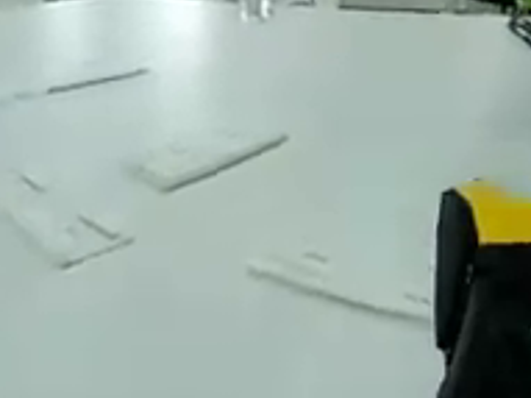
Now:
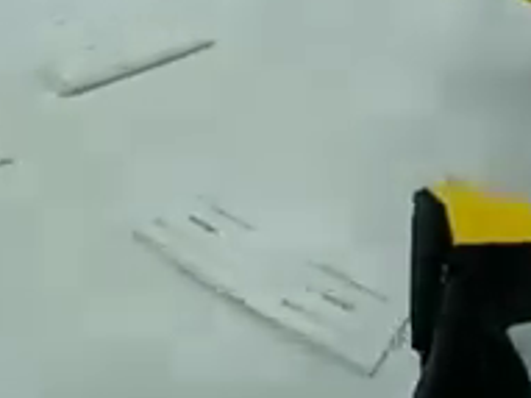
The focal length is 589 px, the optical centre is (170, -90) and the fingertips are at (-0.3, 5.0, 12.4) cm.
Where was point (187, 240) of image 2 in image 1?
[305, 271]
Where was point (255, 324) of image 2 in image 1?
[385, 319]
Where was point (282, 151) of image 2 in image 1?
[370, 199]
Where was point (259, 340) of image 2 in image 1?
[389, 333]
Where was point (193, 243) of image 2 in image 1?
[311, 272]
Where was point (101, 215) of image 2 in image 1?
[218, 269]
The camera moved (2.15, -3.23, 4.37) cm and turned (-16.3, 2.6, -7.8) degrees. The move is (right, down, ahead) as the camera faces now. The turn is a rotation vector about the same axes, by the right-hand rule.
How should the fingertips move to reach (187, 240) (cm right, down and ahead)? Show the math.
In image 1: (305, 271)
Lens distortion: too large to triangulate
Estimated depth: about 19.3 cm
Right of the camera: about 0.6 cm
Down from the camera: about 12.2 cm
Offset = (right, down, depth) - fingertips = (0.6, 12.2, 19.3) - (-0.3, 5.0, 12.4) = (0.9, 7.2, 6.9) cm
Would closing now pinch that exact spot? no
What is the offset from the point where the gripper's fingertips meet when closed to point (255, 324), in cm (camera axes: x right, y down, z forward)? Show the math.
In image 1: (385, 319)
Lens distortion: too large to triangulate
Estimated depth: about 15.5 cm
Right of the camera: about 2.7 cm
Down from the camera: about 13.4 cm
Offset = (right, down, depth) - fingertips = (2.7, 13.4, 15.5) - (-0.3, 5.0, 12.4) = (3.0, 8.4, 3.1) cm
Would closing now pinch that exact spot? no
